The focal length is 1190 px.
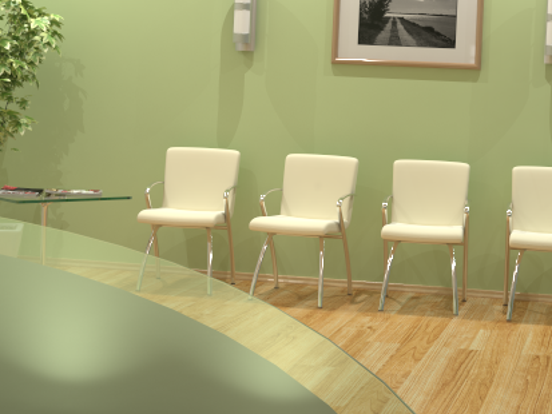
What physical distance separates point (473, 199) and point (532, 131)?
0.59m

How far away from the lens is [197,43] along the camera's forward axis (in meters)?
8.09

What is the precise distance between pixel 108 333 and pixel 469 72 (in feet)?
22.4

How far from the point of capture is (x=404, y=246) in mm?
7805

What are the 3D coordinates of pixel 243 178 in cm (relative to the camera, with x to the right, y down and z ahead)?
(-21, -20, 808)

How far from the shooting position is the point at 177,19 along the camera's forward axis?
320 inches

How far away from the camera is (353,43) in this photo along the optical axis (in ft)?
25.5

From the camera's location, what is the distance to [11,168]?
855 centimetres

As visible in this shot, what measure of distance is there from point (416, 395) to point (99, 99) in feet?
12.9

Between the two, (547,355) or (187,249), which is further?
(187,249)

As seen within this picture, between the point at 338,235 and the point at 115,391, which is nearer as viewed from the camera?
the point at 115,391

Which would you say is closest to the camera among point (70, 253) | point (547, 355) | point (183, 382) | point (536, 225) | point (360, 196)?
point (183, 382)

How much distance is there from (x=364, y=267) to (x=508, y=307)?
1.26m

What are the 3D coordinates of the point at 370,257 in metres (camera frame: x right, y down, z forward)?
(0.63, 0.33, 7.88)

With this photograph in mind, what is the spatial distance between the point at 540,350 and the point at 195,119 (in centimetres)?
307

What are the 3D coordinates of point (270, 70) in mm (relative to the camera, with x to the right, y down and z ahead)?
(-36, -916, 7963)

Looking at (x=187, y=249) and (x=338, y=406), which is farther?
(x=187, y=249)

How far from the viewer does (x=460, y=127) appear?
25.0 ft

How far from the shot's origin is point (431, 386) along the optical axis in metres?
5.38

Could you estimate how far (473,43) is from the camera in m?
7.55

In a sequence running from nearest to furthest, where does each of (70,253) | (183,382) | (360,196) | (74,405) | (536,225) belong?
(74,405), (183,382), (70,253), (536,225), (360,196)

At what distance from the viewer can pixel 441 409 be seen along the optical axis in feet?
16.4

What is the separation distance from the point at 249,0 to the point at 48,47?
1507mm
